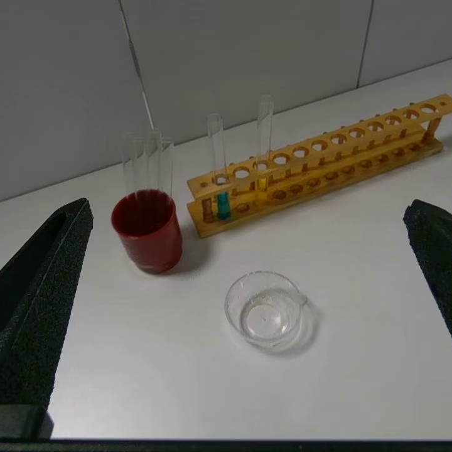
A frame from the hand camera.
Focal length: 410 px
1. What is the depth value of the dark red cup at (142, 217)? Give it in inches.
21.5 inches
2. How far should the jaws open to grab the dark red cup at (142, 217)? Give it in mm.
73 millimeters
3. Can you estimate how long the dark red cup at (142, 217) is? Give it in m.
0.109 meters
